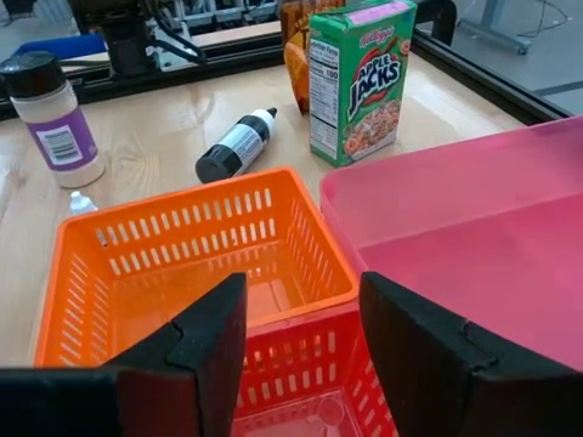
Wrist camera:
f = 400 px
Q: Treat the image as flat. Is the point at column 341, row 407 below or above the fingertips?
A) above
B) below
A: B
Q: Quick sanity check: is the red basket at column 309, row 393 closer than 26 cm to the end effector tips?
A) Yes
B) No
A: A
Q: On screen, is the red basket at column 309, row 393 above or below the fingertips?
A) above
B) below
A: B
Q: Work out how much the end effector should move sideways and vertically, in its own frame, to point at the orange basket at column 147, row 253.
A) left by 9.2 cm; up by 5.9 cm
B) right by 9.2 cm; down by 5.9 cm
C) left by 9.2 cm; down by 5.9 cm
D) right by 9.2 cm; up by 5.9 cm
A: C
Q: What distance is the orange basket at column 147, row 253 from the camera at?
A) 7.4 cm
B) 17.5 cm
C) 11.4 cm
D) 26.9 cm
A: D
